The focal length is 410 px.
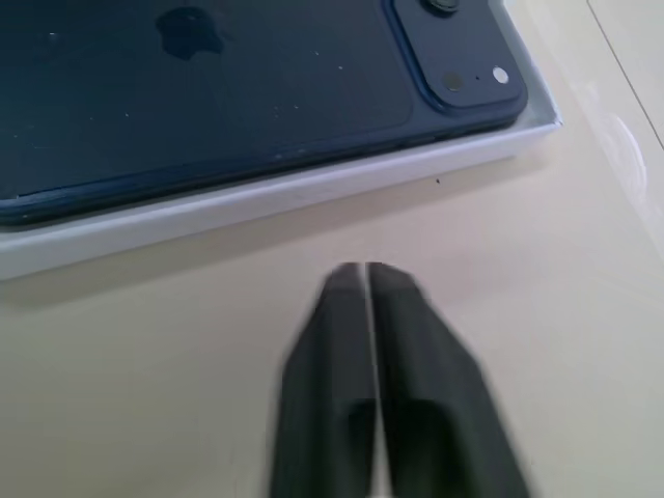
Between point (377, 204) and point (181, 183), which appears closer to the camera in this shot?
point (181, 183)

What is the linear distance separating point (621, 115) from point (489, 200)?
0.103 metres

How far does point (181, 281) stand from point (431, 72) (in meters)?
0.100

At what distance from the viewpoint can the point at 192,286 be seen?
10.8cm

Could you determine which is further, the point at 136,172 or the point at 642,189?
the point at 642,189

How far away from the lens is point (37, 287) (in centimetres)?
9.9

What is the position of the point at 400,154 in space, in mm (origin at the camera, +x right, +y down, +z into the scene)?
(23, -29, 127)

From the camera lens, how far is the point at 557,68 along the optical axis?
0.616 ft

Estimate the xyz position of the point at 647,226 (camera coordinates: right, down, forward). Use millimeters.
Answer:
(139, -9, 175)

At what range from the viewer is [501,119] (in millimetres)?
140

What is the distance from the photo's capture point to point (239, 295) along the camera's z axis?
0.111 m

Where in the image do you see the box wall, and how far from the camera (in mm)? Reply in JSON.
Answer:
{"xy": [259, 203], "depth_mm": 112}

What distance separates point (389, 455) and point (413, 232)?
8.0 centimetres

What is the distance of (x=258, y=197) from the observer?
0.359 feet

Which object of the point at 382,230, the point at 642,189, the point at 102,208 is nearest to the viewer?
the point at 102,208

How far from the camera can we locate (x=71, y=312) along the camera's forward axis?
0.100 meters

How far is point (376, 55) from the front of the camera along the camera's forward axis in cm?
12.7

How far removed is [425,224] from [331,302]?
0.072 meters
